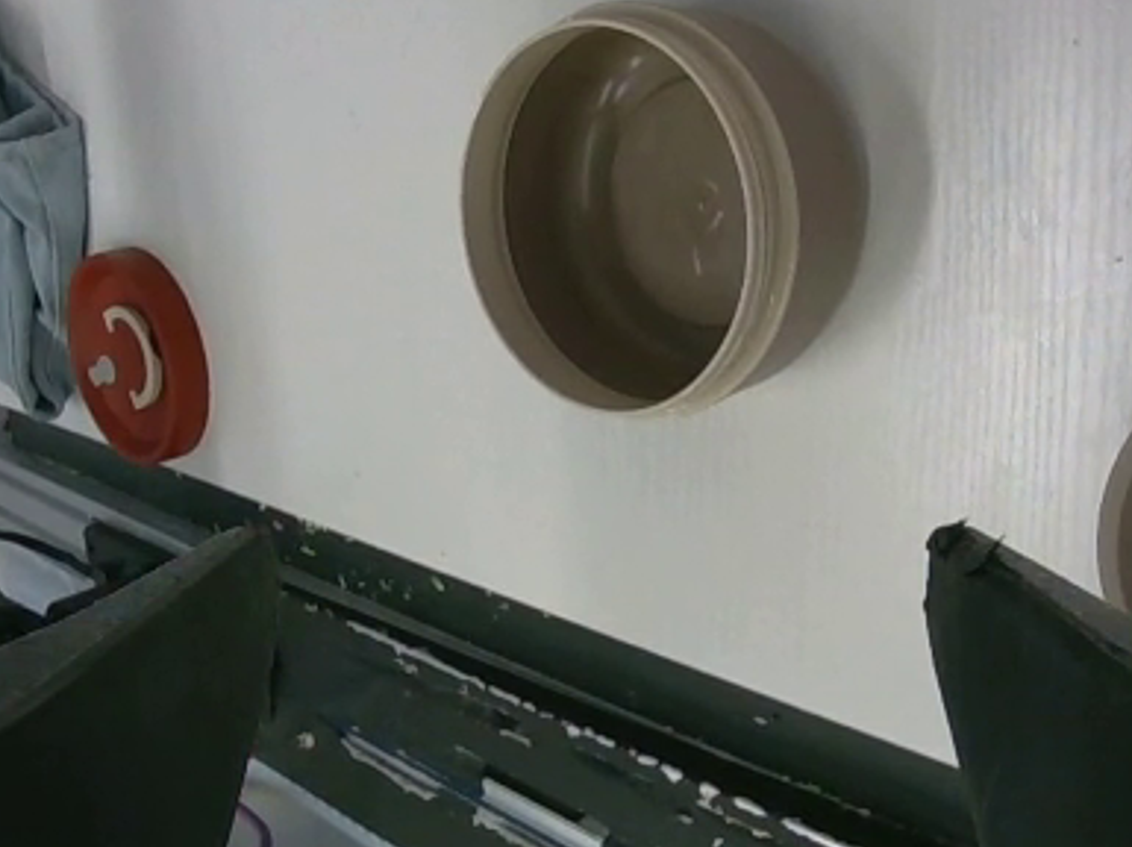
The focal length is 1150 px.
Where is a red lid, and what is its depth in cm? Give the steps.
Location: (136, 357)
Endpoints: (112, 254), (163, 460)
Span in the image = √((163 - 112)² + (460 - 254)²) = 212 px
Actual span ≈ 11.0 cm
Distance = focal length × actual span / span in the image = 1150 × 11.0 / 212 = 59.7 cm
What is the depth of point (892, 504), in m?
0.336
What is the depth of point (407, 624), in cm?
54.5
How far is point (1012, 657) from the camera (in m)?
0.117
